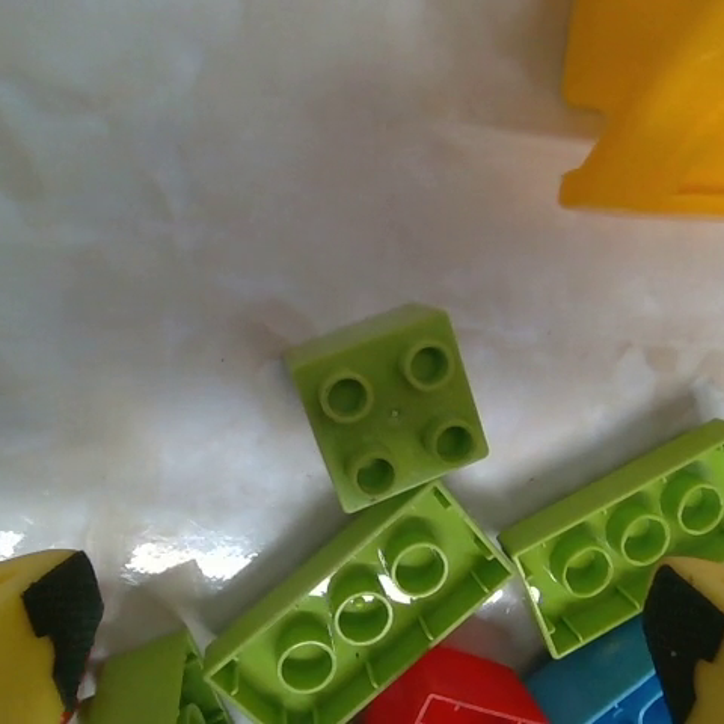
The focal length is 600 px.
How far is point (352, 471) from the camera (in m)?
0.109
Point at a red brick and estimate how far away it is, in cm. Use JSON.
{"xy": [457, 687], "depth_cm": 12.9}
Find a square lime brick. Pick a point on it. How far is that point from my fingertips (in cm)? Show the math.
Where the fingertips would meet: at (369, 583), depth ≈ 9.4 cm
Square lime brick: at (386, 404), depth ≈ 11.2 cm
Ahead = object depth - fingertip depth = 11.2 - 9.4 = 1.8 cm
Right of the fingertips ≈ 0.3 cm
Down from the fingertips ≈ -2.7 cm
Distance = √(ahead² + right² + down²) = √(1.8² + 0.3² + (-2.7)²) = 3.3 cm
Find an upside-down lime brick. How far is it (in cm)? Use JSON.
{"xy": [359, 611], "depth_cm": 13.3}
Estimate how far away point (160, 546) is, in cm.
12.9
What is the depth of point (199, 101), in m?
0.114
